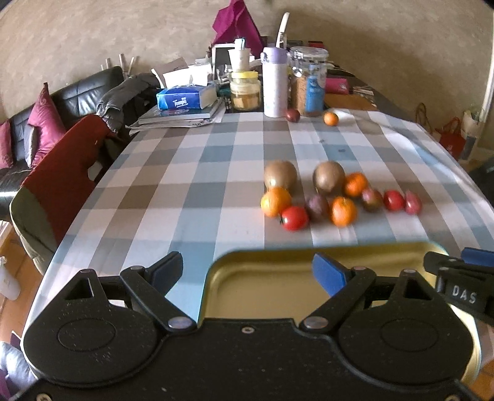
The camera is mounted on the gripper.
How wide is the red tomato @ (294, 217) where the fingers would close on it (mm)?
36
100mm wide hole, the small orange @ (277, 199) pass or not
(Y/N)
Y
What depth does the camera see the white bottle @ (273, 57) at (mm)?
479
